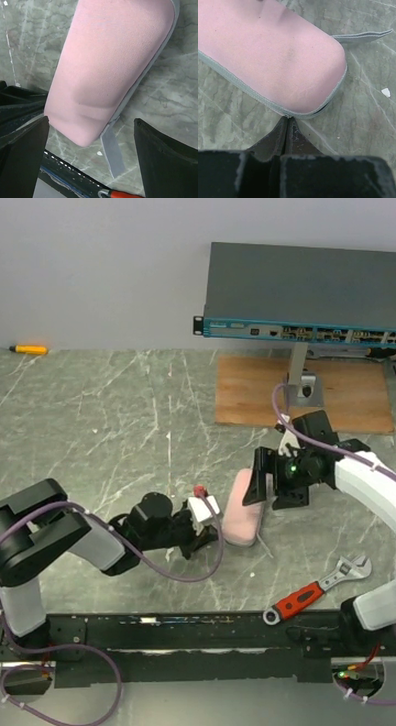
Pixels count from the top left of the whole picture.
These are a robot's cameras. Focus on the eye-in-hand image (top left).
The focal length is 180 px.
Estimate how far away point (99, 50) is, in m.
0.132
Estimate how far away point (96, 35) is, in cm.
12.8
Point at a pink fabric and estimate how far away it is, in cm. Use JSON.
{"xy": [109, 70], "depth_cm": 13.6}
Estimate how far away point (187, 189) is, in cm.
6.1
